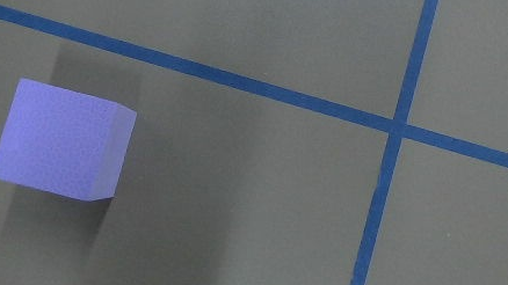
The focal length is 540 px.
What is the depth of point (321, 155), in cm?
38.4
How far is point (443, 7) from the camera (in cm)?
40.3
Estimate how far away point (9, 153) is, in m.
0.315
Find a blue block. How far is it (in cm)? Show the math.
Location: (63, 144)
Edge pixels: (49, 191), (76, 93)
Apparent size = √((76 - 49)² + (191 - 93)²) = 102 px
Actual size ≈ 6.0 cm
Distance = focal length · actual size / apparent size = 540 · 6.0 / 102 = 31.8 cm
